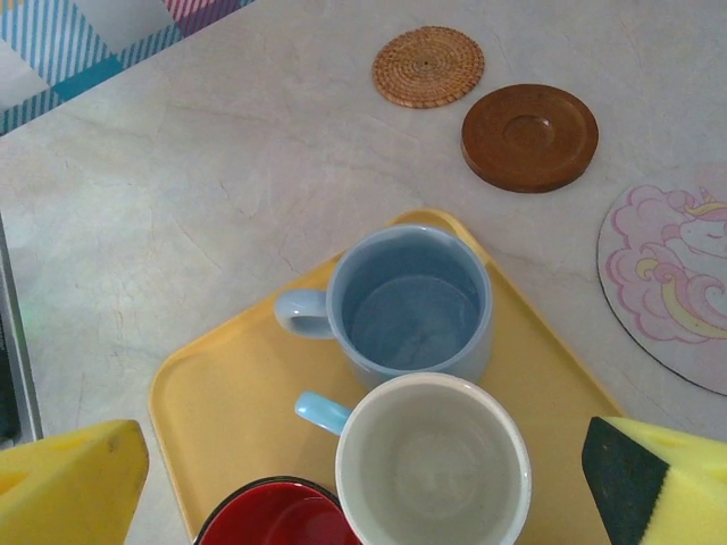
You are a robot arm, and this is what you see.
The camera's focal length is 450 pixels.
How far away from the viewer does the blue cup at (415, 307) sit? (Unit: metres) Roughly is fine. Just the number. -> 0.33
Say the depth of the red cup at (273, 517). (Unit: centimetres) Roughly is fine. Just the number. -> 27
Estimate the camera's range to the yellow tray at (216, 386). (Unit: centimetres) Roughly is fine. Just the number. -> 33
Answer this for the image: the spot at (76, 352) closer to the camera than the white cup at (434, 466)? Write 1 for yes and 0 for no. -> 0
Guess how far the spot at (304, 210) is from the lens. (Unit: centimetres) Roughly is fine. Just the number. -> 39
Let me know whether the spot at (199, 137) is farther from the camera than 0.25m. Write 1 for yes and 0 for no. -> 1
